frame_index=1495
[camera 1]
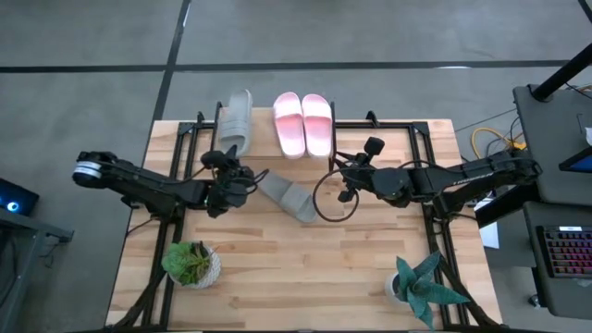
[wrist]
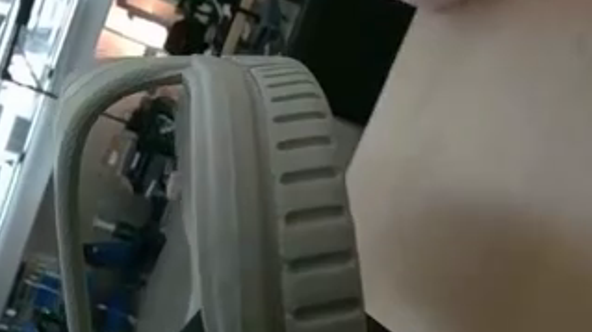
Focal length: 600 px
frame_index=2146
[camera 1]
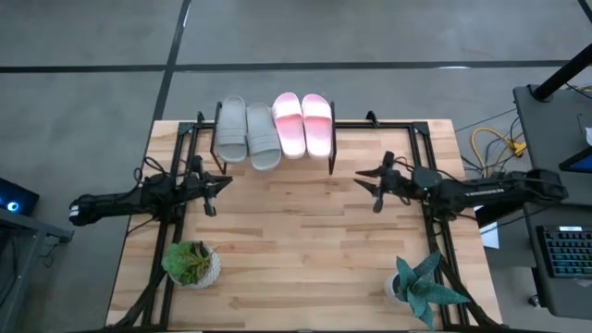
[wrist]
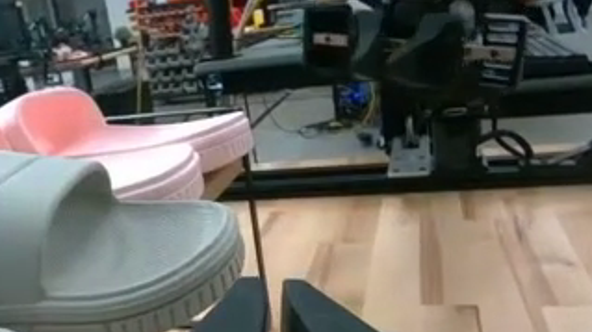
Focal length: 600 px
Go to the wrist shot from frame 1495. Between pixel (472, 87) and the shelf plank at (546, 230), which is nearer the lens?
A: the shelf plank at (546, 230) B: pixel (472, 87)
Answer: A
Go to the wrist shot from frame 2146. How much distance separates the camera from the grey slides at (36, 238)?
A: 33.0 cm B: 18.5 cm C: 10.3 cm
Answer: B
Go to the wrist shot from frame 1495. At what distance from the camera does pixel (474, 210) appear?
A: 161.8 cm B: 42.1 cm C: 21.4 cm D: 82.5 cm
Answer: C
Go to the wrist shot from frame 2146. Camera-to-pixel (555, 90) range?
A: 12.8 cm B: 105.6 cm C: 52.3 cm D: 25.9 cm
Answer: B
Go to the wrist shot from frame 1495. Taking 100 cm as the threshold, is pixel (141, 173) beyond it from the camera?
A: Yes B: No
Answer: A
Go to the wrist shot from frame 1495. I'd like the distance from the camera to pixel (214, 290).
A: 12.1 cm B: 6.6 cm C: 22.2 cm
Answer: B
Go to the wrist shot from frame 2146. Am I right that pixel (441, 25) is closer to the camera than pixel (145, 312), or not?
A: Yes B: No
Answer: B
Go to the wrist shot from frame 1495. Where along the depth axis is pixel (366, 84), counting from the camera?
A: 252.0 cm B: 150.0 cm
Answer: A
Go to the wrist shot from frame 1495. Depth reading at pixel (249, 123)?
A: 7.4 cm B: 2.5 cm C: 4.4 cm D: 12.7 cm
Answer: A
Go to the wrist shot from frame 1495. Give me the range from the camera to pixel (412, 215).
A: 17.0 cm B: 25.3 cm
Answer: B
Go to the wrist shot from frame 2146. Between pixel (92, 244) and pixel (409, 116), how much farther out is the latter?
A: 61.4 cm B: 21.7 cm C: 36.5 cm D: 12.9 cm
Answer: A
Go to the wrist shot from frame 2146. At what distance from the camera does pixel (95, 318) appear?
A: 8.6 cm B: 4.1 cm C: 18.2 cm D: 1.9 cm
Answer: C
